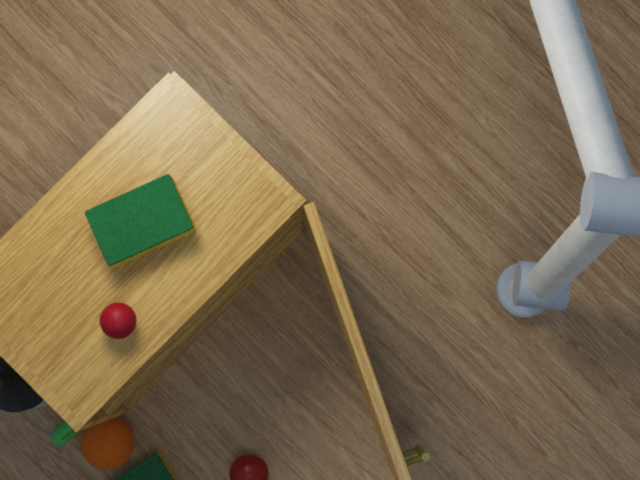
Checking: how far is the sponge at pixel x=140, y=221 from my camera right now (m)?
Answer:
About 1.34 metres
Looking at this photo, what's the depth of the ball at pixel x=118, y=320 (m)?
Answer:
About 1.33 metres
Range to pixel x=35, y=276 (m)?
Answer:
About 1.38 metres
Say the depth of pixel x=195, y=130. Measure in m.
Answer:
About 1.39 metres
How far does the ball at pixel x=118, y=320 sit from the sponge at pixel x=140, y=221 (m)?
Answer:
About 0.12 metres
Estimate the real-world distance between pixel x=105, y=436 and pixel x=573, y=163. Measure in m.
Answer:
About 0.79 metres
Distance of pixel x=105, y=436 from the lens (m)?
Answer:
About 1.61 metres
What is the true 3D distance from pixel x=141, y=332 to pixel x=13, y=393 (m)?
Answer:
About 0.21 metres
